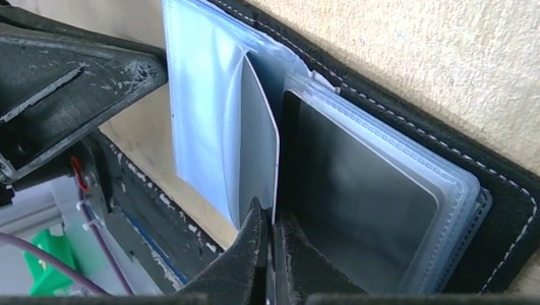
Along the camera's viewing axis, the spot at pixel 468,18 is 90mm out.
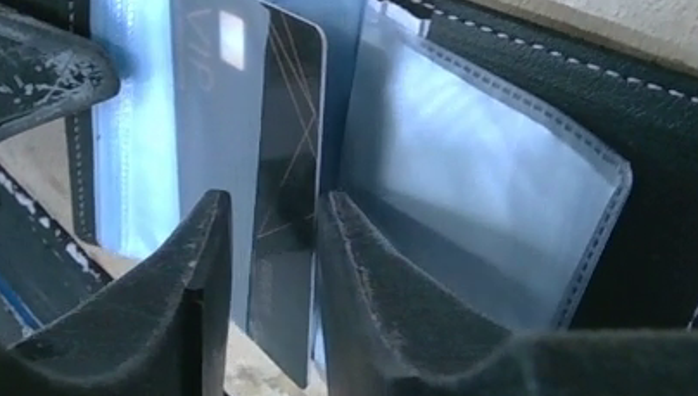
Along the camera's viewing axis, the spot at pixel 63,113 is 170mm out.
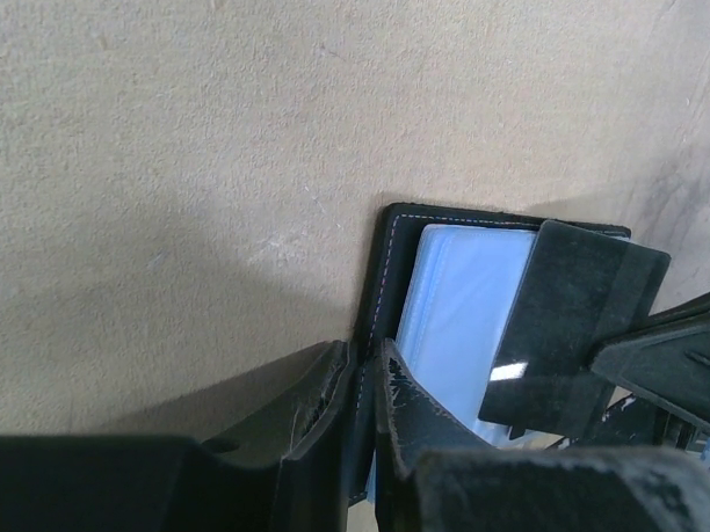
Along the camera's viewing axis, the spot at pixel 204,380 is 129mm out.
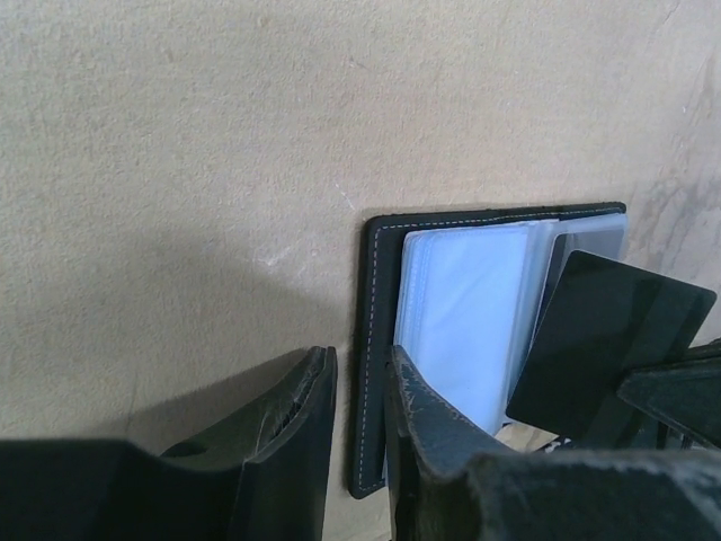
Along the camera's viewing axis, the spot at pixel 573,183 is 207mm out.
